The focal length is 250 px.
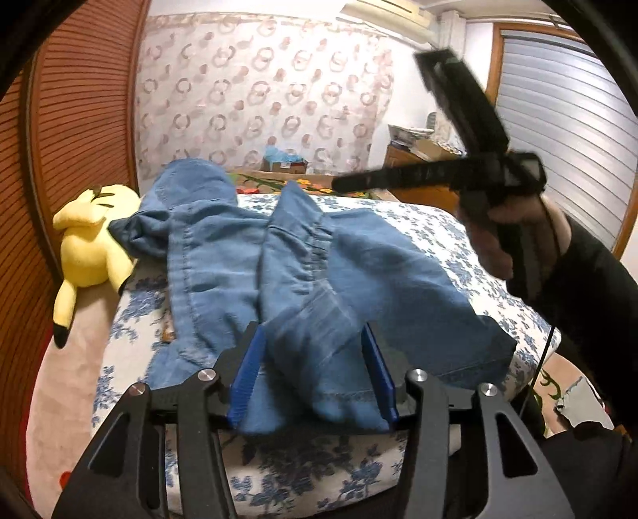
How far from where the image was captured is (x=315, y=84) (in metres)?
1.62

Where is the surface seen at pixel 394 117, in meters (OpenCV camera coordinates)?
(0.760, -1.420, 1.905)

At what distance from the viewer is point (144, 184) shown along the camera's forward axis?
5.622ft

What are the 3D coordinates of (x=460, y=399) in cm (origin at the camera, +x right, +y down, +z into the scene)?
(4.9, 4.3, 6.4)

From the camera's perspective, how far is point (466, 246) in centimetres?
44.9

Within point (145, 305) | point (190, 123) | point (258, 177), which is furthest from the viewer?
point (190, 123)

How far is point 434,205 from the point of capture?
1655 mm

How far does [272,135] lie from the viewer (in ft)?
5.93

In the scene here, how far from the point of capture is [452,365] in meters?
0.16

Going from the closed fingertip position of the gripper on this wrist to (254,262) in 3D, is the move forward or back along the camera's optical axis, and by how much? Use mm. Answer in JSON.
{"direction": "forward", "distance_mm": 89}

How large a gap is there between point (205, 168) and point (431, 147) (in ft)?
6.08

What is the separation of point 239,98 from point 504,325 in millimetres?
2086

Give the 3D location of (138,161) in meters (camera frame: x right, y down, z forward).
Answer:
(-1.489, -0.921, 1.573)

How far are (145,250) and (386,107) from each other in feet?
7.64

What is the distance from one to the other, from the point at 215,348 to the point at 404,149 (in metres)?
2.24

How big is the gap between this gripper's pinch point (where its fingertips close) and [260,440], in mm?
92

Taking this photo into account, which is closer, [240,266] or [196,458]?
[196,458]

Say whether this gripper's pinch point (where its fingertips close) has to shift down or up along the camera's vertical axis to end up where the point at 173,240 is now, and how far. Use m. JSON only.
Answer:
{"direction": "up", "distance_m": 0.061}

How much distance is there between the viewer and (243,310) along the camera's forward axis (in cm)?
18.2

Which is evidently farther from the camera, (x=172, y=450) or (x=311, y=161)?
(x=311, y=161)

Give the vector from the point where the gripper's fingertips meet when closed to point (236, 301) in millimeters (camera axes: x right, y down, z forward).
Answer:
(-59, -10, 55)

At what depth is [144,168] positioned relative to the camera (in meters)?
1.63

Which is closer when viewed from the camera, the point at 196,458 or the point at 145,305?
the point at 196,458

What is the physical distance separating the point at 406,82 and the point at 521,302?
2.31 meters

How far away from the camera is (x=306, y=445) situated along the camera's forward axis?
5.62 inches

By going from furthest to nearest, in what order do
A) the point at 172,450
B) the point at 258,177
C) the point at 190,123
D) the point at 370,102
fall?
the point at 370,102 → the point at 190,123 → the point at 258,177 → the point at 172,450

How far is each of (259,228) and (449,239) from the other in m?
0.40
